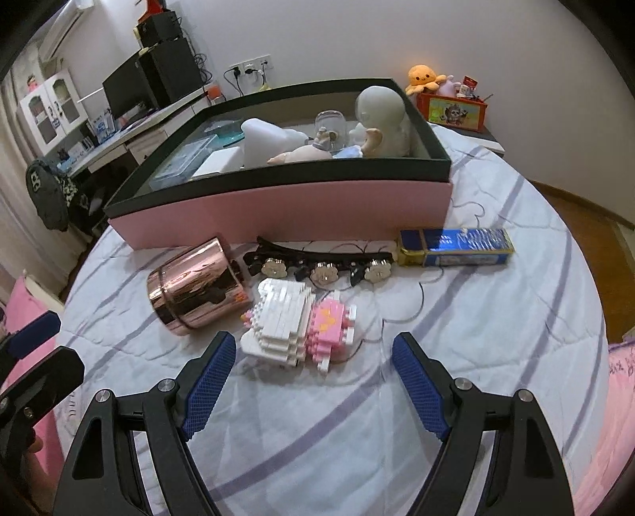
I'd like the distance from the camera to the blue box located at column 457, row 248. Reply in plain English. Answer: Roughly 5 in from the viewpoint.
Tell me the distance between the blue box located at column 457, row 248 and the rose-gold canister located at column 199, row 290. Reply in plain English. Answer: roughly 6 in
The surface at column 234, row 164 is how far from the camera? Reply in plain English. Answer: 9 in or so.
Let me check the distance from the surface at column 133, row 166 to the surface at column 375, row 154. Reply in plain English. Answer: Around 86 in, point to point.
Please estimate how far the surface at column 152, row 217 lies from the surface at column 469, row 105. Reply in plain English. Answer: 48 in or so.
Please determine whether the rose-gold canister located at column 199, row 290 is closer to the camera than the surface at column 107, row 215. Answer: Yes
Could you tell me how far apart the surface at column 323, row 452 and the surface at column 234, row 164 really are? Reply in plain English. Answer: Just about 10 in.
